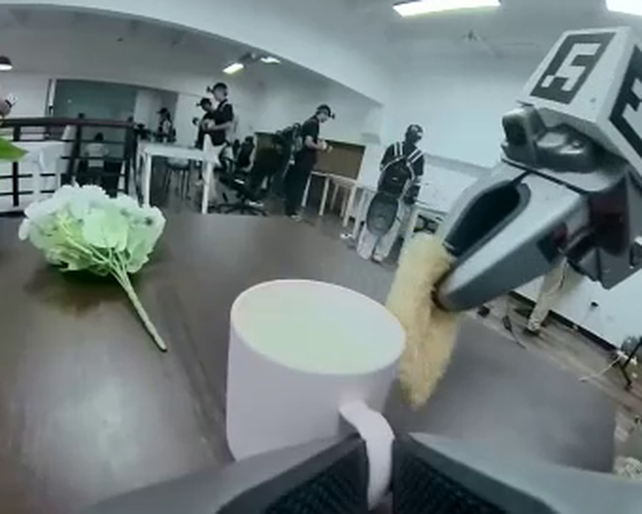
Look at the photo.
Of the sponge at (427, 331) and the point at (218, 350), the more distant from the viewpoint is the point at (218, 350).
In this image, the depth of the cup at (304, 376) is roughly 109 millimeters.
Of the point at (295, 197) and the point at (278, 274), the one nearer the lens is the point at (278, 274).
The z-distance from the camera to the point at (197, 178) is 3932 millimeters.
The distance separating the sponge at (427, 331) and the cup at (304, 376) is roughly 90 millimeters.
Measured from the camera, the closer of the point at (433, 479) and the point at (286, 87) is the point at (433, 479).
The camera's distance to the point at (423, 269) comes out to 155 millimeters.
